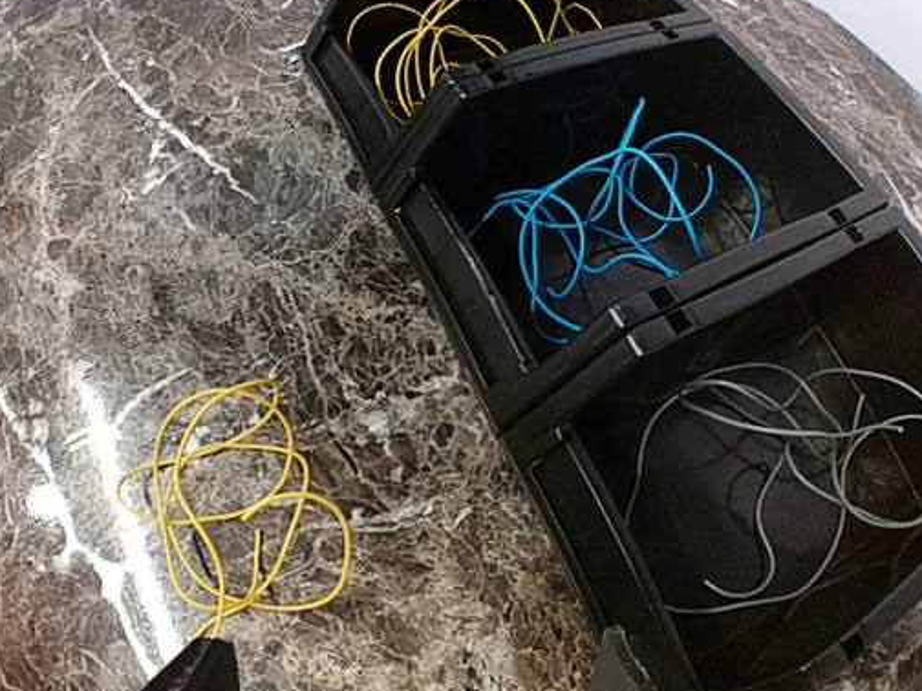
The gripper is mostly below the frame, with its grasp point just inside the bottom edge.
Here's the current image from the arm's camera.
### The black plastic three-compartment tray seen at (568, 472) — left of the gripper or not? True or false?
False.

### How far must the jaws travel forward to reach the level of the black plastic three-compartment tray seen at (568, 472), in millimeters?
101

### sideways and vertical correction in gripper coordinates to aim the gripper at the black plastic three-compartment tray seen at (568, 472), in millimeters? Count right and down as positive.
[50, 33]

